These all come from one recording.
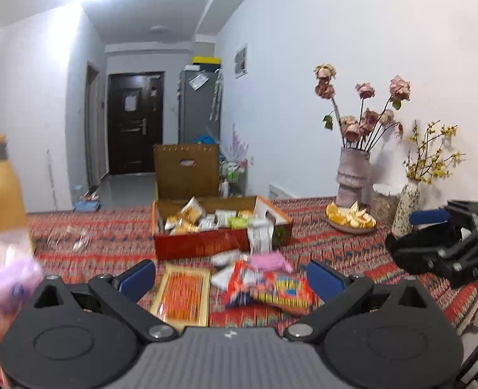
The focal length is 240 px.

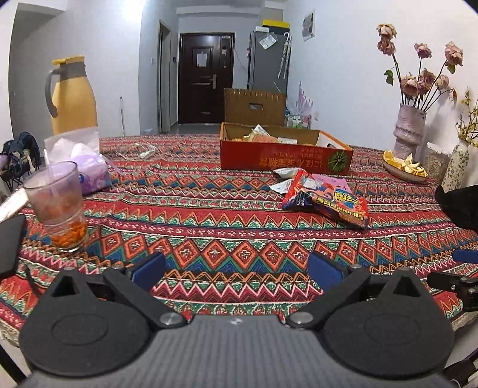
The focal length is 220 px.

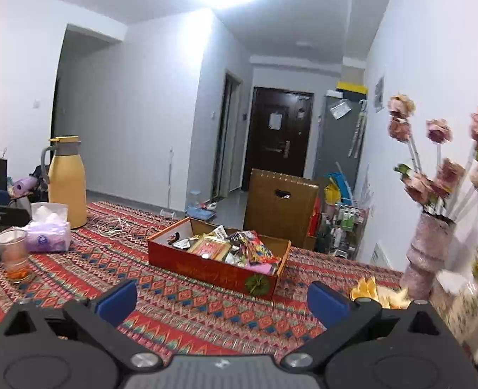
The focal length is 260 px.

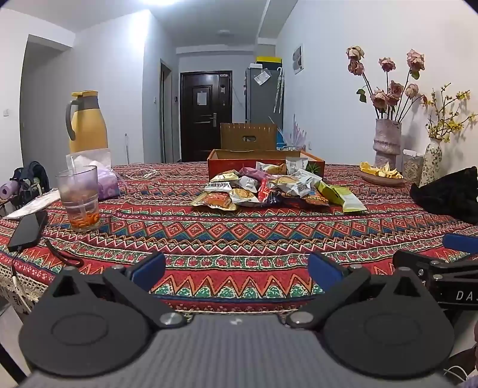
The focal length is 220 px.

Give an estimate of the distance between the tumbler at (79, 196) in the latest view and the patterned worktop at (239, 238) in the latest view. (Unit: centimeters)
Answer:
28.1 centimetres
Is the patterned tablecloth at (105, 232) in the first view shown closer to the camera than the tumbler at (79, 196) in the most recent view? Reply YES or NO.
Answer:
NO
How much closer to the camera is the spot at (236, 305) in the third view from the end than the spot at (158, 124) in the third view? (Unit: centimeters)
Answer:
297.8 centimetres
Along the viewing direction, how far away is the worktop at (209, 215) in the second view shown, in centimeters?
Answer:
34.6 centimetres
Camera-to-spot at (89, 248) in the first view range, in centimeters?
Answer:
50.3 centimetres
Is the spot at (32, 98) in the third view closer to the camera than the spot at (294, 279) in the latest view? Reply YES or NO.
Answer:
NO
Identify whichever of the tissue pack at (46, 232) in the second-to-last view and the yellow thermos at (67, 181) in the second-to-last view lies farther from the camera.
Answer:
the yellow thermos
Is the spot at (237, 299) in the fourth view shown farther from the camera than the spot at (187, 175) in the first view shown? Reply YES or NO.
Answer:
NO
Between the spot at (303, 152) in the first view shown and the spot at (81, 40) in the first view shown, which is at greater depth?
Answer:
the spot at (81, 40) in the first view shown
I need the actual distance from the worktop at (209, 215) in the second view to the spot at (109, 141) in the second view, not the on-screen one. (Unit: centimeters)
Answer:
64.2 centimetres
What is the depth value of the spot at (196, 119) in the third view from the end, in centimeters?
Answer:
475.4 centimetres
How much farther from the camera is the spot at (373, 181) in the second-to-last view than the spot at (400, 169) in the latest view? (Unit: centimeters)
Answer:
123.4 centimetres
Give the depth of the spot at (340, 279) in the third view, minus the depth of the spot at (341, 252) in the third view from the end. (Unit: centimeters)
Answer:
41.0 centimetres
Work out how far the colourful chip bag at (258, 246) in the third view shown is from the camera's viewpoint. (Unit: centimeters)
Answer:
70.1 centimetres
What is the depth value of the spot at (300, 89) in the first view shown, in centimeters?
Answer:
139.0 centimetres
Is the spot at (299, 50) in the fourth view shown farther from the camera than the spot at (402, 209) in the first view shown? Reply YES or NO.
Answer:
YES
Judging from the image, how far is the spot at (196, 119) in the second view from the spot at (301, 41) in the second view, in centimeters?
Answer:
314.1 centimetres
